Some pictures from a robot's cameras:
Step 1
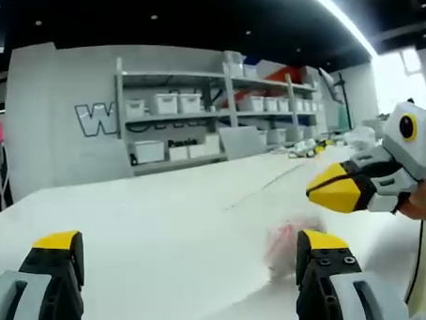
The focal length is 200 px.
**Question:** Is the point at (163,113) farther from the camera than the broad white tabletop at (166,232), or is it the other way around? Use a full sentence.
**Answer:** Of the point at (163,113) and the broad white tabletop at (166,232), the one with the larger depth is the point at (163,113).

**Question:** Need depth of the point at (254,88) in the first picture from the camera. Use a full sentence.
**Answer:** The point at (254,88) in the first picture appears at a camera distance of 3.48 m.

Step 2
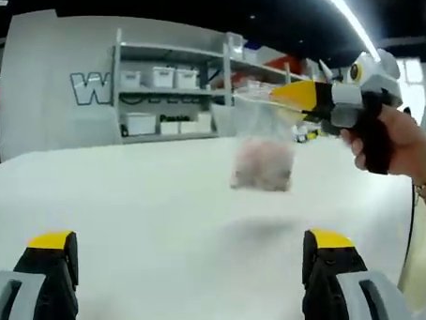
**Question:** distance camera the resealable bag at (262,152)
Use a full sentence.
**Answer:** The resealable bag at (262,152) has a depth from the camera of 0.19 m.

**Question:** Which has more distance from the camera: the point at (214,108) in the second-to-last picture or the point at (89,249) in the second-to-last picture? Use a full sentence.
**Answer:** Between the point at (89,249) in the second-to-last picture and the point at (214,108) in the second-to-last picture, the greater distance from the camera belongs to the point at (214,108) in the second-to-last picture.

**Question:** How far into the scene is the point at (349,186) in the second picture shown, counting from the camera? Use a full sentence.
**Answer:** Along the camera's viewing axis, the point at (349,186) in the second picture shown is 0.32 m out.

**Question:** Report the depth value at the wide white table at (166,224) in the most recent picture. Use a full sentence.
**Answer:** The camera's distance to the wide white table at (166,224) in the most recent picture comes out to 0.23 m.

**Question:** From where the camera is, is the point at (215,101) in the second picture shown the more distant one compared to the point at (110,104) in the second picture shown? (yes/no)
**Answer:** Yes.

